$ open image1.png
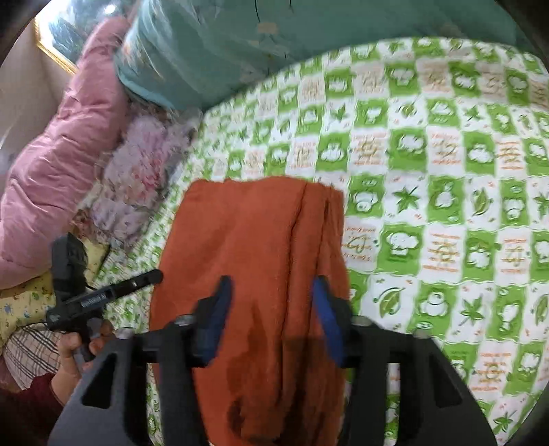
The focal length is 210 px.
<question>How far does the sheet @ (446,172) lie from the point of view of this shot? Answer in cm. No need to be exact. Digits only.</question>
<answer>14</answer>
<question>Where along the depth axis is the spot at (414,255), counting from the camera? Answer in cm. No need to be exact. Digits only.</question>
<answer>15</answer>
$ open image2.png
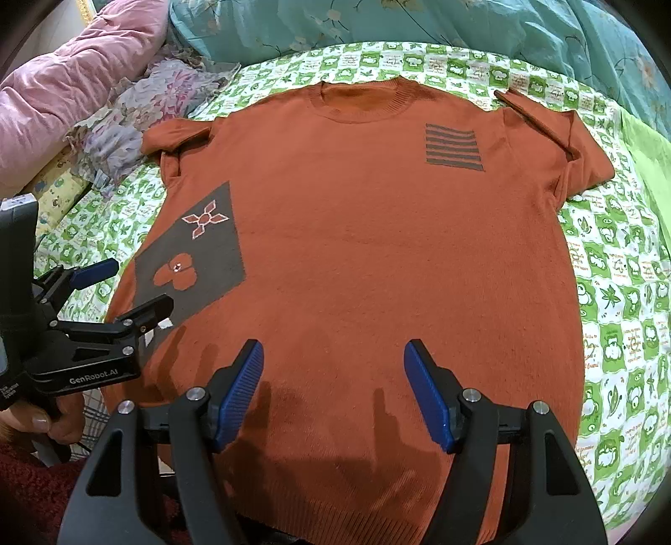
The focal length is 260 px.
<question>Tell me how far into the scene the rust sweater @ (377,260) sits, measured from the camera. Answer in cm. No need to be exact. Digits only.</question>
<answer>21</answer>
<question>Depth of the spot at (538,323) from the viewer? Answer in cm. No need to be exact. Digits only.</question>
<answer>15</answer>
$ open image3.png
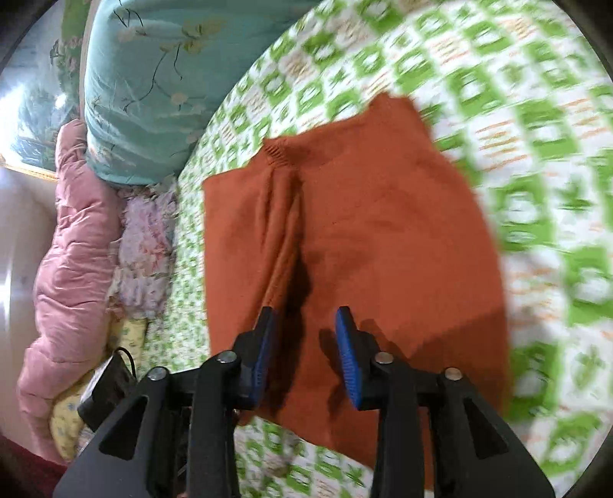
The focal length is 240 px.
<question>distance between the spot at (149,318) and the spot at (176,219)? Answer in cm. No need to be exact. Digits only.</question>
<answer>36</answer>
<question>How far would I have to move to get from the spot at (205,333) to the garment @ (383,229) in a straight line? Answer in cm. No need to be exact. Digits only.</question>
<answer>36</answer>
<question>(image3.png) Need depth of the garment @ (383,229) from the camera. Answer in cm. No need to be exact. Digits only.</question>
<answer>16</answer>
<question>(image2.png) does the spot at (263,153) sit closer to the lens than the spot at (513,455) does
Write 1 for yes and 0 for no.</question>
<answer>0</answer>
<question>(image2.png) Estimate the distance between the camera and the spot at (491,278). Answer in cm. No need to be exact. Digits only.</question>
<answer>18</answer>
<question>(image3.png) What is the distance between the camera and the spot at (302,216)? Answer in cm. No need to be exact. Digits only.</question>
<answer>21</answer>
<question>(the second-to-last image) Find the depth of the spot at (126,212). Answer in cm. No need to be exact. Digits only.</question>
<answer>33</answer>
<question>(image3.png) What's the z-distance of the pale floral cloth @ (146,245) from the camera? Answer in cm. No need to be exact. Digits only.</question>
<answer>56</answer>
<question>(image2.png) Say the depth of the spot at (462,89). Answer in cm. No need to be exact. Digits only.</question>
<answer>31</answer>
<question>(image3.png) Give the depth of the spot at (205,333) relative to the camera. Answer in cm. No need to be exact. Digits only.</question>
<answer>38</answer>
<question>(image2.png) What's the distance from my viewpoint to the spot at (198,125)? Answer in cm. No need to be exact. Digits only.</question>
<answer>37</answer>
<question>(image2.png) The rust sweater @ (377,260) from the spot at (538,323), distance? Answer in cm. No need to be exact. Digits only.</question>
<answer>14</answer>
